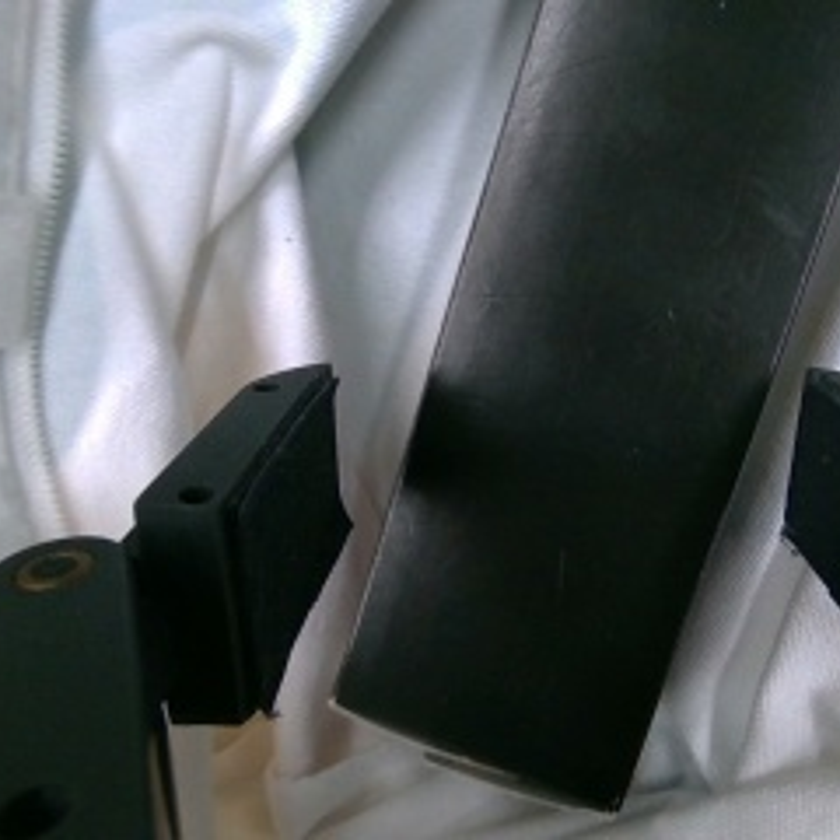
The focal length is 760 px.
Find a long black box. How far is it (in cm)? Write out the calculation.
Pixel: (680, 131)
Edges: (452, 310), (758, 411)
Span in pixels = √((758 - 452)² + (411 - 310)²) = 322 px
True span ≈ 4.7 cm
Depth = focal length · true span / span in pixels = 760 · 4.7 / 322 = 11.1 cm
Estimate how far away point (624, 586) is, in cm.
11.3
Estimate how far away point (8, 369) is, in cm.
12.3
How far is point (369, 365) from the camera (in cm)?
17.5
